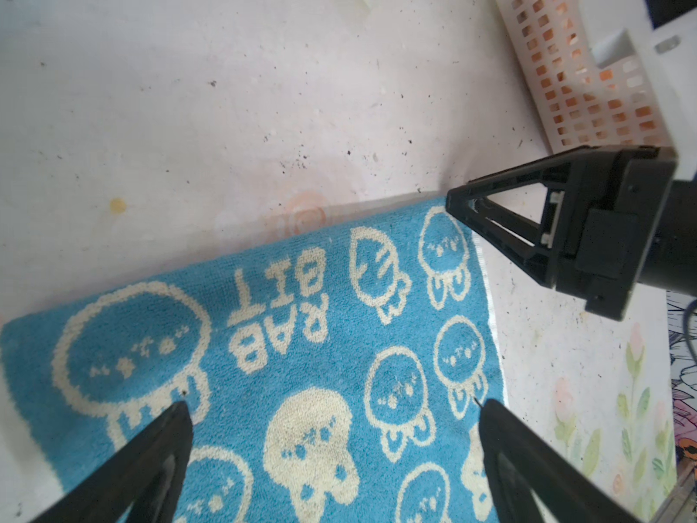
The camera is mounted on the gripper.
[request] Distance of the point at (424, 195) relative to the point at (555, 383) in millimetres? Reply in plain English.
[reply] It's about 230mm.
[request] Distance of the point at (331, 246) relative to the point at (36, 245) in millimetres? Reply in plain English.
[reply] It's about 126mm.
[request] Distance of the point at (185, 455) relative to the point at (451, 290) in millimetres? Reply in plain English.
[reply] It's about 184mm.
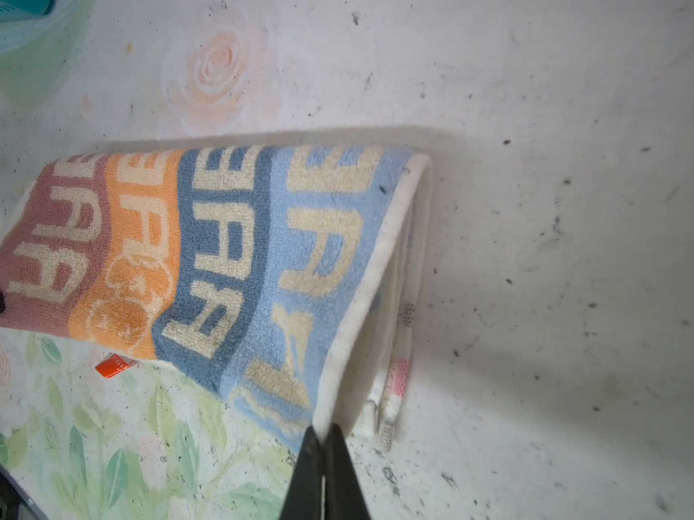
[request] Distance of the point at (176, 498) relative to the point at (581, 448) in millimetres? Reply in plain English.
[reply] It's about 237mm.
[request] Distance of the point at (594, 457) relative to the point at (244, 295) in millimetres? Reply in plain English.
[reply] It's about 157mm.
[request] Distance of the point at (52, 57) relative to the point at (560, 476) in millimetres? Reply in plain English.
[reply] It's about 430mm.
